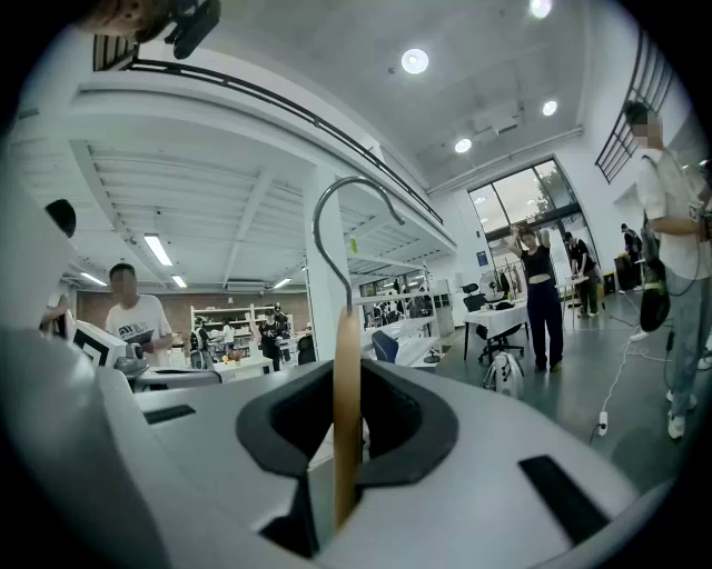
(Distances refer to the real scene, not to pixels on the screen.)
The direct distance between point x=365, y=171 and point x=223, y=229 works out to 2.39 m.
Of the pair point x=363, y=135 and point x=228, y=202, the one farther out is point x=363, y=135.
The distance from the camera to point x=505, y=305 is 1.70 m.
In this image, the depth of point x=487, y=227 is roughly 4.42 m.
